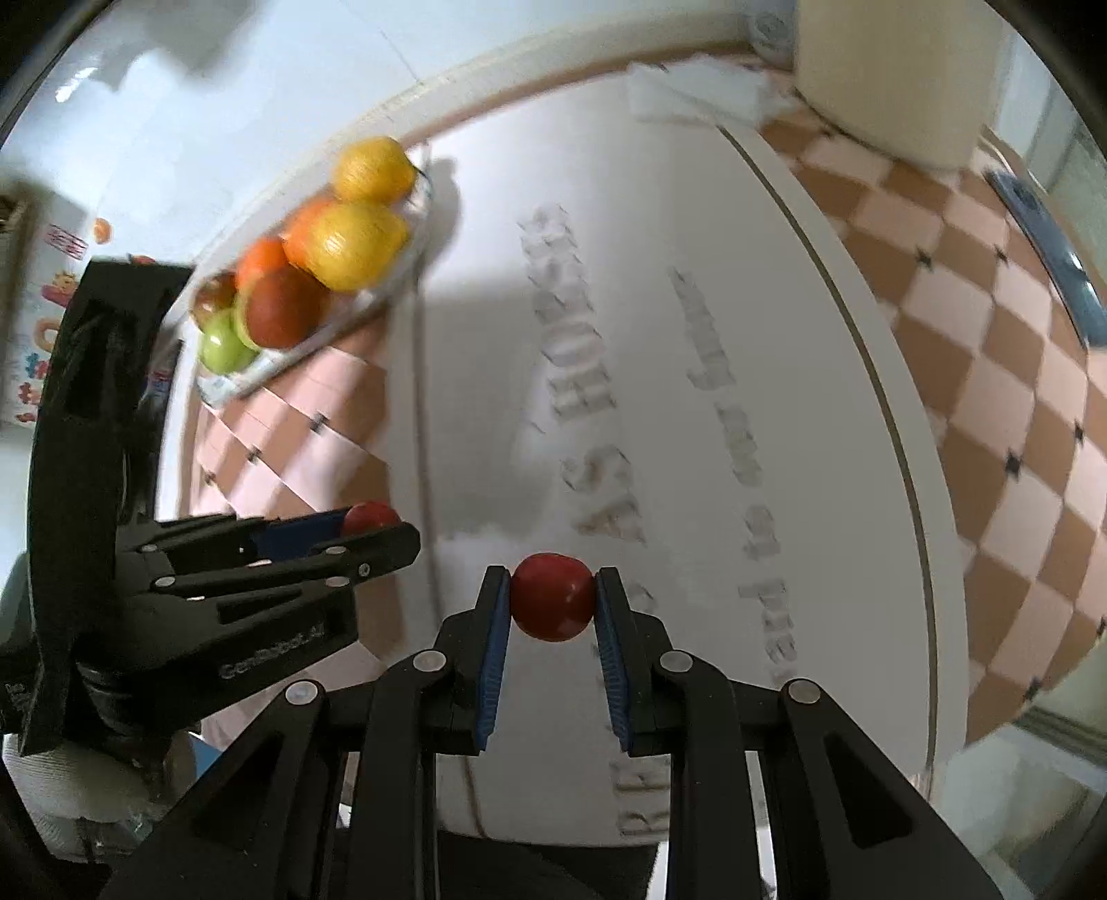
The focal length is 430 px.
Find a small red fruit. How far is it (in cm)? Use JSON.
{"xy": [551, 586], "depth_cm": 11.3}
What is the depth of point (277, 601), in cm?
8.4
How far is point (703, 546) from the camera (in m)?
0.176
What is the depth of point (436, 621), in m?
0.207
